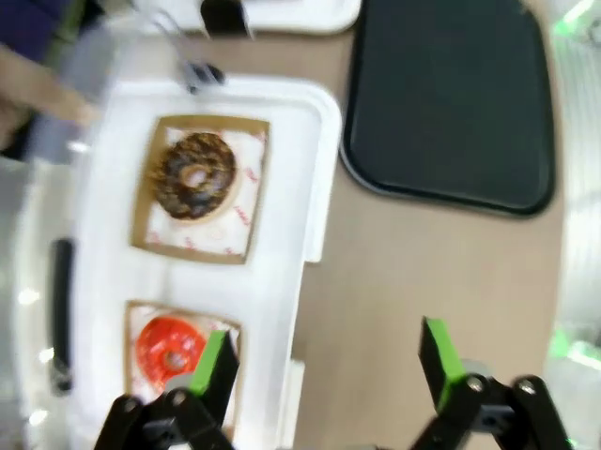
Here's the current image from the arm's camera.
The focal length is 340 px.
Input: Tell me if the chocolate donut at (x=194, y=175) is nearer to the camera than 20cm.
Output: Nope.
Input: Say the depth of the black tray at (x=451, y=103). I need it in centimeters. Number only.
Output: 34.5
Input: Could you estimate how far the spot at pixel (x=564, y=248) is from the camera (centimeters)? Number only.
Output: 32.2
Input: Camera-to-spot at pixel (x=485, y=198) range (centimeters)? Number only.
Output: 33.5
